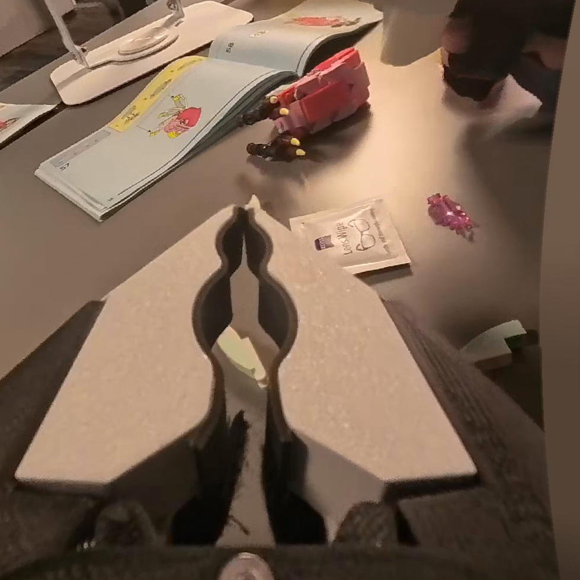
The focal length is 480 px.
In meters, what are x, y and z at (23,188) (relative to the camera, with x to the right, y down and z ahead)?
(-0.217, -0.083, 0.362)

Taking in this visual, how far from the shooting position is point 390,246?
23.0cm

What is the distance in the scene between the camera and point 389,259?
225 millimetres

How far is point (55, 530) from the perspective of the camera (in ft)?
0.19

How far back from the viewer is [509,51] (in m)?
0.20

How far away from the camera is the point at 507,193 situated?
0.24 meters

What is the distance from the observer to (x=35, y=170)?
14.96 inches

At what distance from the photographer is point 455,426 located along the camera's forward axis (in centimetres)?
7.5

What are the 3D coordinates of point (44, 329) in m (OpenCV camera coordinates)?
(-0.132, 0.020, 0.246)

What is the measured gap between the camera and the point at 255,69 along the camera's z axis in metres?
0.38

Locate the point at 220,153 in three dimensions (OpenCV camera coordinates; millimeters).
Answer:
(-51, -99, 329)

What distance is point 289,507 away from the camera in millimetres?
163
